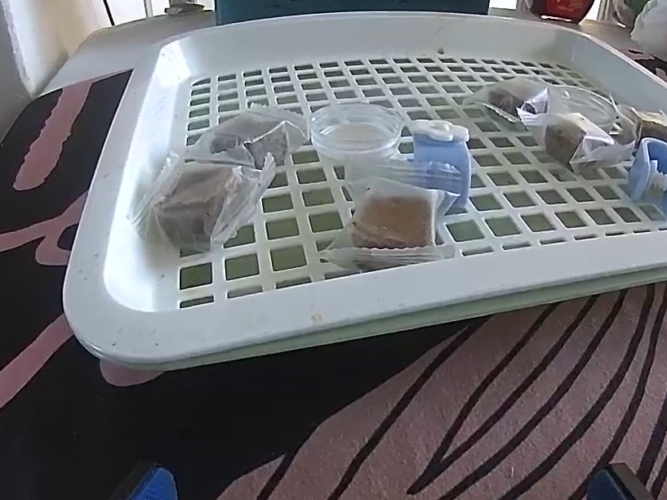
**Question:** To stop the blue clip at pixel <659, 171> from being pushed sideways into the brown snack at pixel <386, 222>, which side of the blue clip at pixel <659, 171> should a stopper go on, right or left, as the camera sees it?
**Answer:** left

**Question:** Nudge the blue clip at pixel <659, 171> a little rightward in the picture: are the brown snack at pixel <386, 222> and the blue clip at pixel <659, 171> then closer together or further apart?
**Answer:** further apart

